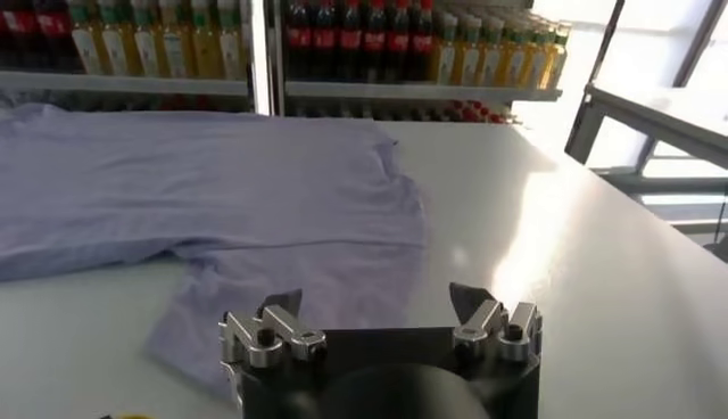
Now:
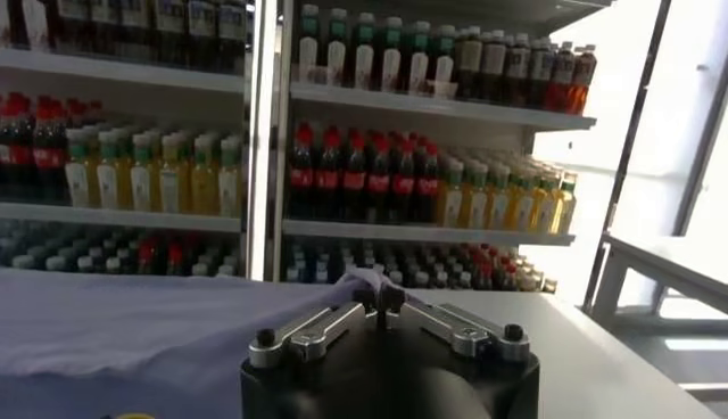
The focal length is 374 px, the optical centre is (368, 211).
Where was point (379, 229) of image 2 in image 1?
[378, 88]
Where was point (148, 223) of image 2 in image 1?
[159, 89]
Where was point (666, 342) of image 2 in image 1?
[643, 198]
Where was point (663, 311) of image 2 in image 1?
[646, 171]
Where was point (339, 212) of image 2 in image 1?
[338, 72]
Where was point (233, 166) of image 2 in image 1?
[233, 28]
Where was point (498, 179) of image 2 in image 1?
[492, 33]
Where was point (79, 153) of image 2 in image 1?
[81, 18]
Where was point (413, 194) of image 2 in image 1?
[408, 51]
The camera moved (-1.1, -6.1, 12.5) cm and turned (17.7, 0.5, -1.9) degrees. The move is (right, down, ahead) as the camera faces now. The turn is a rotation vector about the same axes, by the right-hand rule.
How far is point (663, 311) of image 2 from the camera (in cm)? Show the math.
Match in image 1: (646, 171)
Lens distortion: small
With the camera's turn undone = (646, 171) rotated by (-17.7, -0.5, 1.9) degrees = (645, 297)
Disparity in x = 645 - 663 = -18 px
Pixels from centre = 645 - 368 = 277 px
Depth = (focal length × move right - pixels from centre × move ahead) / disparity = (374 × (-1.1) - 277 × 12.5) / (-18) = (-411.4 - 3462.5) / (-18) = -3873.9 / (-18) = 215.2 cm
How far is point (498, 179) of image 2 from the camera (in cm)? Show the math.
Match in image 1: (492, 33)
Lens distortion: small
With the camera's turn undone = (492, 33) rotated by (-17.7, -0.5, 1.9) degrees = (481, 164)
Disparity in x = 481 - 498 = -17 px
Pixels from centre = 481 - 368 = 113 px
Depth = (focal length × move right - pixels from centre × move ahead) / disparity = (374 × (-1.1) - 113 × 12.5) / (-17) = (-411.4 - 1412.5) / (-17) = -1823.9 / (-17) = 107.3 cm
